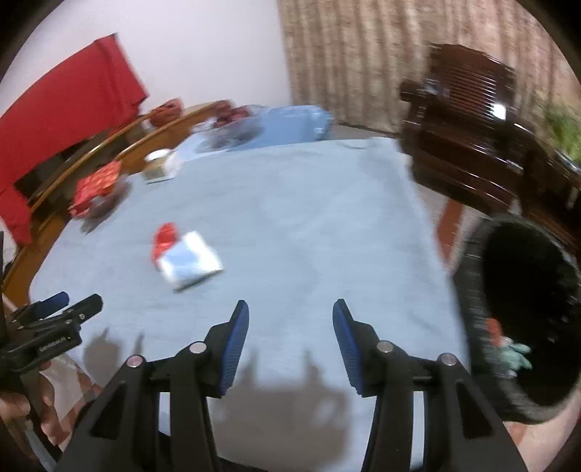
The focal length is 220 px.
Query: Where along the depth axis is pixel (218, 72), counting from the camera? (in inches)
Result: 57.4 inches or so.
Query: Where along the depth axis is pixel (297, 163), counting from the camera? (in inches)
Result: 18.3 inches or so.
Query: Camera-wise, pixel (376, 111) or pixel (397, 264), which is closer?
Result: Pixel (397, 264), it seems.
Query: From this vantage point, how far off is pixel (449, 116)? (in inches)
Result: I'd say 43.5 inches.
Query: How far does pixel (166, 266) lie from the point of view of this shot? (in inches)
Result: 10.3 inches.
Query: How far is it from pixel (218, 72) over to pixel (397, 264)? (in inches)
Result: About 83.9 inches.
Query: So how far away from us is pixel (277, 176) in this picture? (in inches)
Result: 17.6 inches from the camera.
